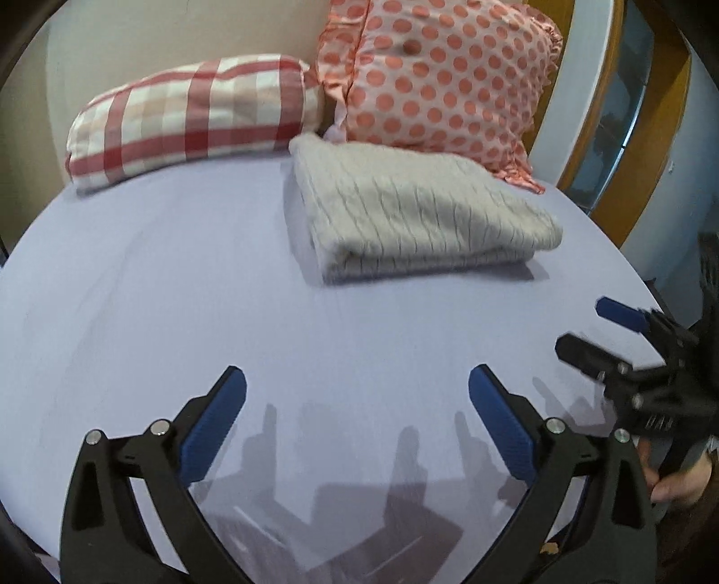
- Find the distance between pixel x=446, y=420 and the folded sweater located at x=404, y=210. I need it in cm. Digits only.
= 15.0
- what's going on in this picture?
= a black gripper with blue pads is held over a pale bed with a folded cream knit item and some patterned pillows on it.
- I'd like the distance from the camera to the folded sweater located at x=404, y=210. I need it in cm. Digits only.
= 20.2
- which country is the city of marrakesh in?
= morocco
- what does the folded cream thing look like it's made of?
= cable-knit fabric
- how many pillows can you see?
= there are two pillows.
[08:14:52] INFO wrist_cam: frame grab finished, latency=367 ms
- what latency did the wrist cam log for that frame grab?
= the logged latency was 367 ms.
